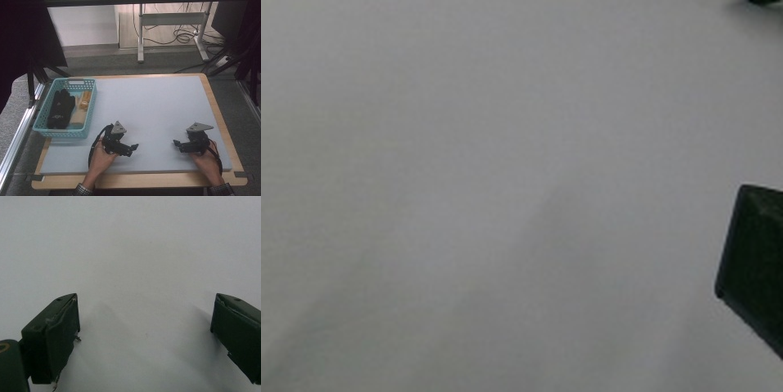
<question>Which is further off, the surface at x=676, y=245 or the surface at x=364, y=8?
A. the surface at x=364, y=8
B. the surface at x=676, y=245</question>
<answer>A.</answer>
<question>Can you tell how far the surface at x=439, y=215 is from the camera?
A. 0.23 metres
B. 0.14 metres</question>
<answer>B.</answer>
<question>What's the depth of the mat at x=439, y=110 in this frame?
A. 0.16 metres
B. 0.09 metres</question>
<answer>A.</answer>
